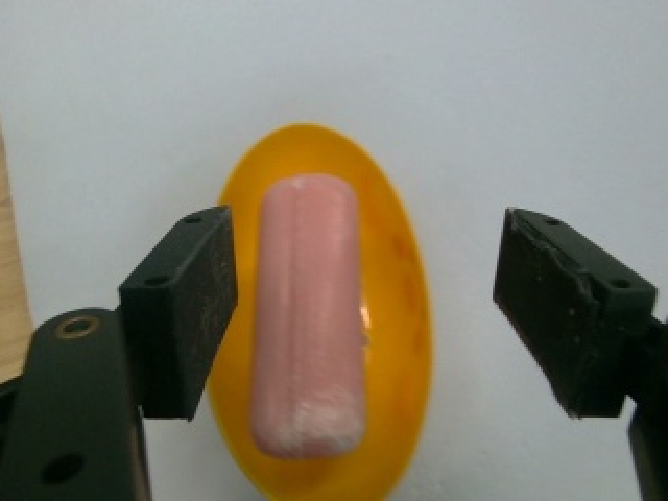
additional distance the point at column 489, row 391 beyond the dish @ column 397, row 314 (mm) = 32
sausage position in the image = column 305, row 318
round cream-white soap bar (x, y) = not visible
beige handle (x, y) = not in frame
